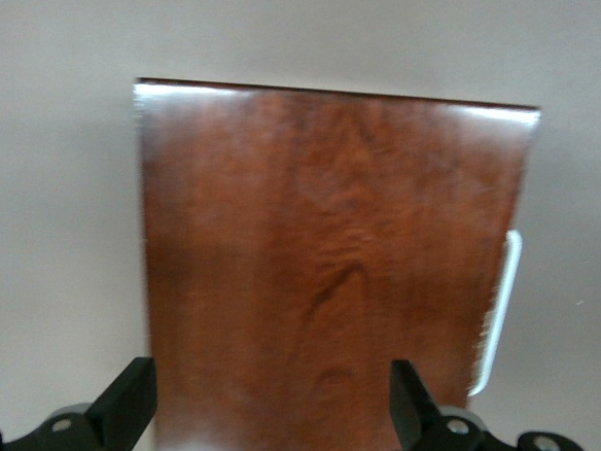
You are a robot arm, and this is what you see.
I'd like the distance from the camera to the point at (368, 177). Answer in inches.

Roughly 10.5 inches from the viewpoint.

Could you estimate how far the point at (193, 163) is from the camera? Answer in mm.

I'd estimate 273 millimeters.

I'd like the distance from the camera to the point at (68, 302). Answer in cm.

55.9 centimeters from the camera.

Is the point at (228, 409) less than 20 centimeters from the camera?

no

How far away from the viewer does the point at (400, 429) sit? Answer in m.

Approximately 0.135 meters.

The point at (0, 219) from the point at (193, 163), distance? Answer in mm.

It comes to 423 millimeters.

